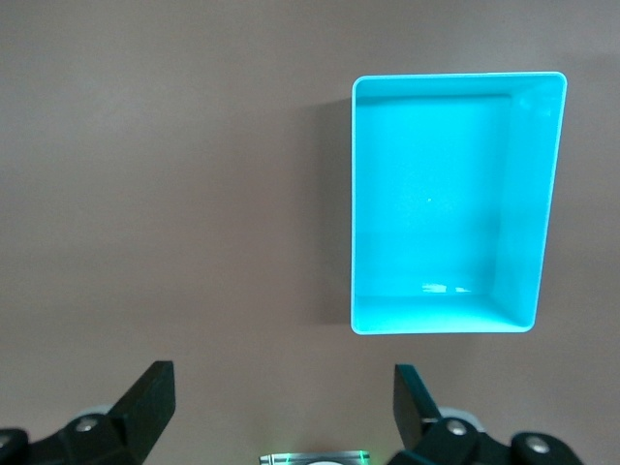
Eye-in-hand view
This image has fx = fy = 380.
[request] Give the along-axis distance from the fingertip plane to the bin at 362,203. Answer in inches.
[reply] 15.9 in
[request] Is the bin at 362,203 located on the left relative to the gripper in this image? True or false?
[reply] False
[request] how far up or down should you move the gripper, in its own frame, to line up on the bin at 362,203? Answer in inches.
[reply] Up 2.3 in
